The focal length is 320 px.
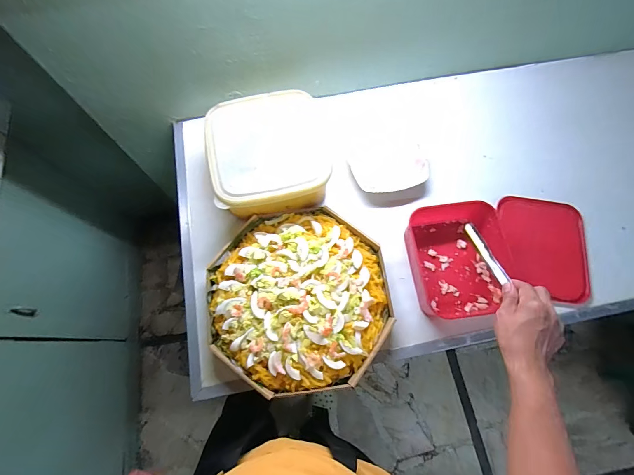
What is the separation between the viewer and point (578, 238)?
624 millimetres

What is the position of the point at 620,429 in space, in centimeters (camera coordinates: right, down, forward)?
(107.7, 68.2, 115.7)

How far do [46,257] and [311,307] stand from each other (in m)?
0.752

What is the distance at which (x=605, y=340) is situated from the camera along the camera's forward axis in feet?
4.020

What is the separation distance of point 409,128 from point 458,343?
0.441 meters

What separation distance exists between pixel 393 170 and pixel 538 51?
620 millimetres

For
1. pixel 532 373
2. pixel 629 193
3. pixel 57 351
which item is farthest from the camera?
pixel 57 351

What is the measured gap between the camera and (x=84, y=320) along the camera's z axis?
3.320 feet

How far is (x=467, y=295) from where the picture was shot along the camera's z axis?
0.588 meters

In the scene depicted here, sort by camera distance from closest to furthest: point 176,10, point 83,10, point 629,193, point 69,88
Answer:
point 83,10
point 176,10
point 69,88
point 629,193

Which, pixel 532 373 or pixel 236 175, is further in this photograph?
pixel 236 175

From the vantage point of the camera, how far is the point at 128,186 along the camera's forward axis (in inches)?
49.85

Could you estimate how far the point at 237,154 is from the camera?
56.8cm

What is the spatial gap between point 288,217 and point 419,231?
0.252m

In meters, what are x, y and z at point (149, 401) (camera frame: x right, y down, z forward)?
(-0.613, 0.598, 1.184)

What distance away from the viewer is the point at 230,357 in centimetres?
52.7

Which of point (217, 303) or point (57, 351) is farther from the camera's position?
point (57, 351)

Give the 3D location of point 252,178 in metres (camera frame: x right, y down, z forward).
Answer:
(-0.113, -0.103, 0.560)

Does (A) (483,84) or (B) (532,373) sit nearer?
(B) (532,373)

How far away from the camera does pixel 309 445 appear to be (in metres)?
0.430

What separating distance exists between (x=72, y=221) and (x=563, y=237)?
1210mm

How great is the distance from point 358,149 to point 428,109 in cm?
20.2

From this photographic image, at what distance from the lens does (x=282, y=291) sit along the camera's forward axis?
0.532m
